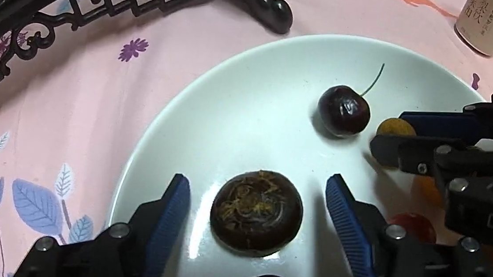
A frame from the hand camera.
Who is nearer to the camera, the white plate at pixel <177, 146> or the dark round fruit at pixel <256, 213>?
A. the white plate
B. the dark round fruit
B. the dark round fruit
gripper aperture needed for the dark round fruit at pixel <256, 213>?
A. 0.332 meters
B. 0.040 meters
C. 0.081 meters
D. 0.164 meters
B. 0.040 meters
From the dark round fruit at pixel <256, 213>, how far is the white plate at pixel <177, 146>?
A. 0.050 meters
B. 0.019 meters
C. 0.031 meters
A. 0.050 meters
